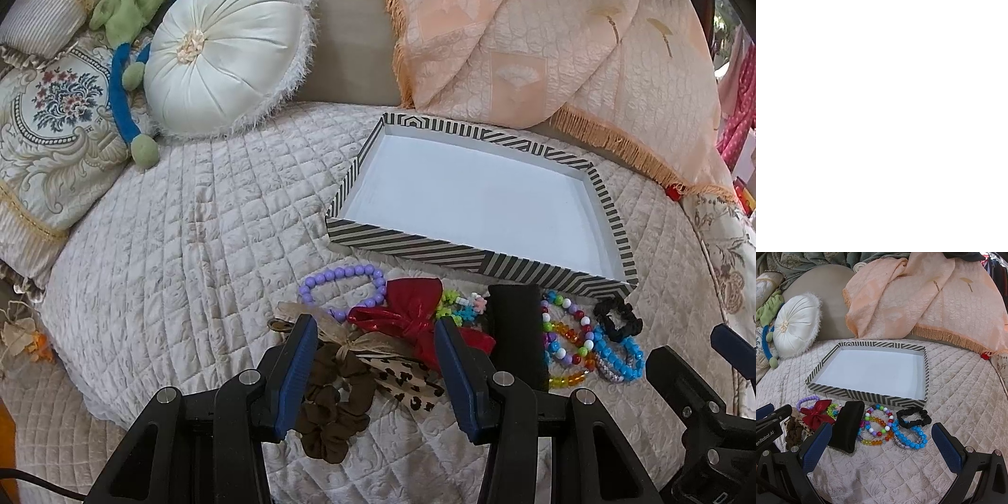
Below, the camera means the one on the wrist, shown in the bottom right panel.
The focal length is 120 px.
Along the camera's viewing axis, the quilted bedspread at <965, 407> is 24 cm out.
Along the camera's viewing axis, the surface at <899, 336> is 49 cm out.
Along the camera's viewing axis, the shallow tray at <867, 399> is 27 cm out.
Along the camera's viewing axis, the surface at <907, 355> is 40 cm out.
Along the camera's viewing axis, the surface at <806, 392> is 32 cm out.
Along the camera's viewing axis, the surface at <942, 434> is 8 cm out.
